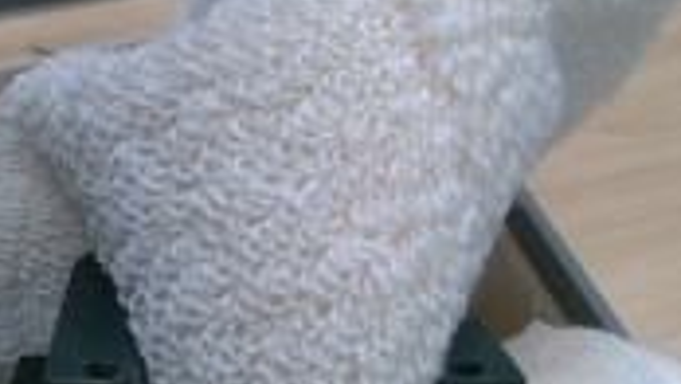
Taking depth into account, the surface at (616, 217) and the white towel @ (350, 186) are 12.4 inches apart.
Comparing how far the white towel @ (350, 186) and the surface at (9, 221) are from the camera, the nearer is the white towel @ (350, 186).
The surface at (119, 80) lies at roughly 3.7 inches from the camera.
